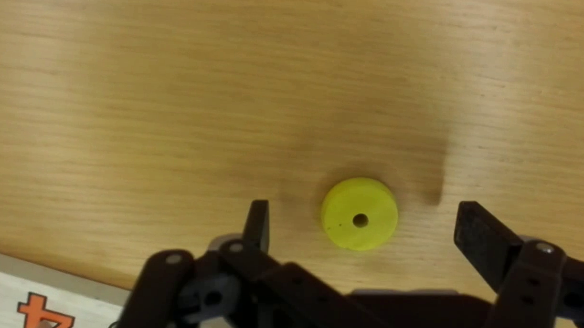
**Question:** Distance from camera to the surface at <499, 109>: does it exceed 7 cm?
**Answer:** Yes

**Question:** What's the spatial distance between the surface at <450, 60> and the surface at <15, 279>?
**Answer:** 22.9 cm

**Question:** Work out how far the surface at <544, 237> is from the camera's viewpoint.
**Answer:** 17.9 cm

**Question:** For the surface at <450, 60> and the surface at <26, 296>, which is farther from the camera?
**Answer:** The surface at <26, 296>

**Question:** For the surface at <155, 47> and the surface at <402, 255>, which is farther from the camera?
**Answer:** The surface at <402, 255>

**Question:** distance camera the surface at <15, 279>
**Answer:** 17.6 cm

